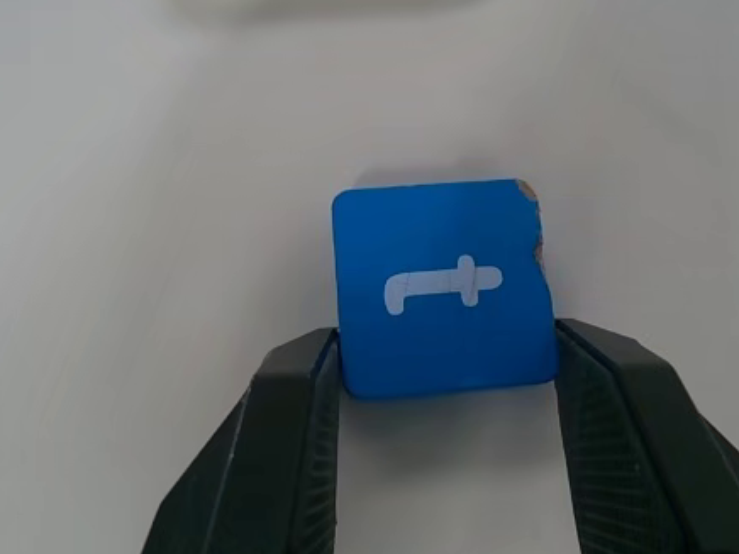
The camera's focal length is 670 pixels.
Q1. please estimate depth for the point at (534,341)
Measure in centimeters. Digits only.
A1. 9.2

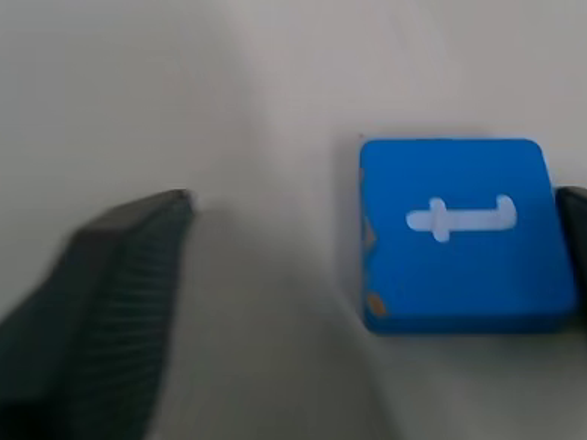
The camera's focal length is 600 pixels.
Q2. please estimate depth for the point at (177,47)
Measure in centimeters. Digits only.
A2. 12.0

